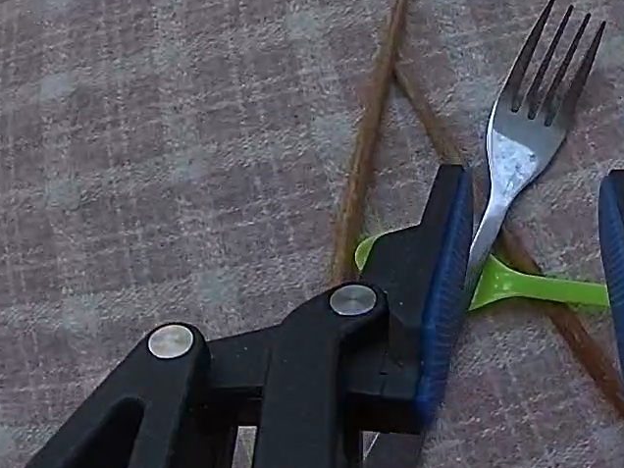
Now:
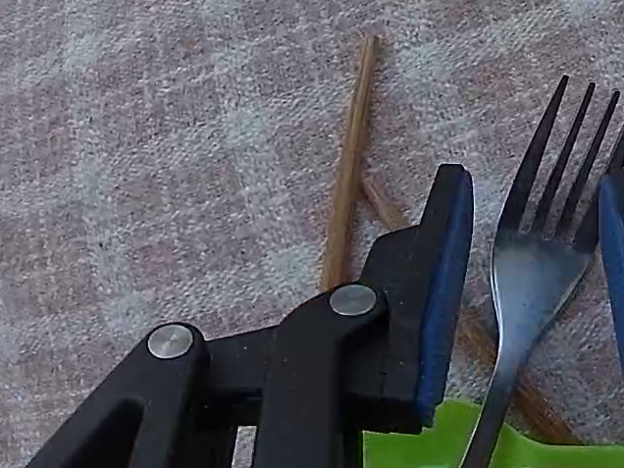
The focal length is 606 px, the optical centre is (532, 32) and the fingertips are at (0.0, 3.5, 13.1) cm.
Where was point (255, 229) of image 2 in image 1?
[307, 99]
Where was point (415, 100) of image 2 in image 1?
[438, 15]
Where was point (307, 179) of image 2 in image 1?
[352, 65]
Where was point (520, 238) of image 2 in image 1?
[512, 118]
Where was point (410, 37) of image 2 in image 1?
out of view
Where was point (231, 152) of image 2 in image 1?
[293, 42]
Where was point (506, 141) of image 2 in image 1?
[504, 50]
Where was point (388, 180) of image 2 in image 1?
[414, 70]
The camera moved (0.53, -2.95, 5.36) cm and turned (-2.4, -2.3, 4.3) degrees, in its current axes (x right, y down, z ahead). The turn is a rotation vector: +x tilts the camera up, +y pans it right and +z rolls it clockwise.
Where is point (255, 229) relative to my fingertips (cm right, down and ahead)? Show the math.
Same point in image 1: (307, 99)
Lens distortion: too large to triangulate
Estimated depth: about 13.0 cm
Right of the camera: about -6.7 cm
Down from the camera: about 4.8 cm
From the fingertips = (right, down, depth) - fingertips = (-6.7, 4.8, 13.0) - (0.0, 3.5, 13.1) = (-6.7, 1.3, -0.1) cm
Would closing now pinch that exact spot? no
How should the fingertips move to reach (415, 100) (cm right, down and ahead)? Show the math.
Same point in image 1: (438, 15)
Lens distortion: small
Corrected for the turn = (438, 15) rotated by (2.4, 2.3, -4.3) degrees = (461, -4)
Shift in y = -4 - 100 = -104 px
Pixels from centre = -4 - 32 = -36 px
Depth = (focal length * move down - pixels from centre * move ahead) / shift = (606 * (-2.95) - (-36) * 5.36) / (-104) = (-1787.7 - (-192.96)) / (-104) = -1594.74 / (-104) = 15.3 cm
Right of the camera = (x - centre x) * depth / focal length = (415 - 532) * 15.3 / 606 = -3.0 cm
Down from the camera = (y - centre y) * depth / focal length = (100 - 32) * 15.3 / 606 = 1.7 cm
From the fingertips = (right, down, depth) - fingertips = (-3.0, 1.7, 15.3) - (0.0, 3.5, 13.1) = (-3.0, -1.8, 2.2) cm
Would closing now pinch that exact spot? no
